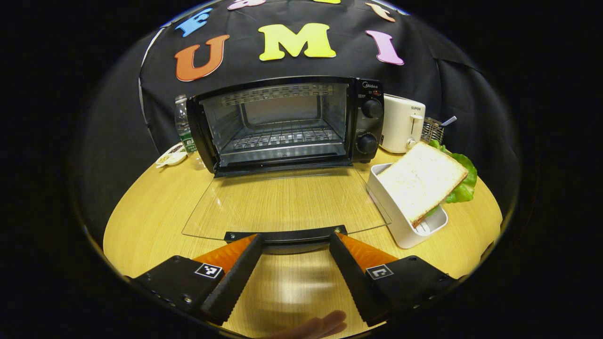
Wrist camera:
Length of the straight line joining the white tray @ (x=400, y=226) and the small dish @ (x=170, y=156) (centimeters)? 62.7cm
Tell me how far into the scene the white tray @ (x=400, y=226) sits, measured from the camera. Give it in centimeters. 13.8cm
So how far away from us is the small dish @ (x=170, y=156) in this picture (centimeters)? 37.5cm
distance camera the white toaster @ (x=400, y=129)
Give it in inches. 10.6in
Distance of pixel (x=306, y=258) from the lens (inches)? 5.9in
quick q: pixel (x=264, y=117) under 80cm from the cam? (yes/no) Yes
